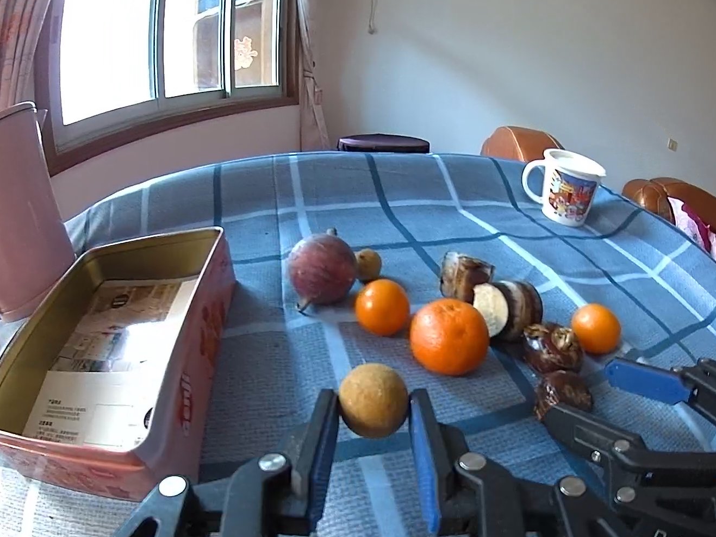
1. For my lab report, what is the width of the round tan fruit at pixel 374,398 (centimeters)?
2.3
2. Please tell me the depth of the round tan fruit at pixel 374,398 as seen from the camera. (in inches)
4.2
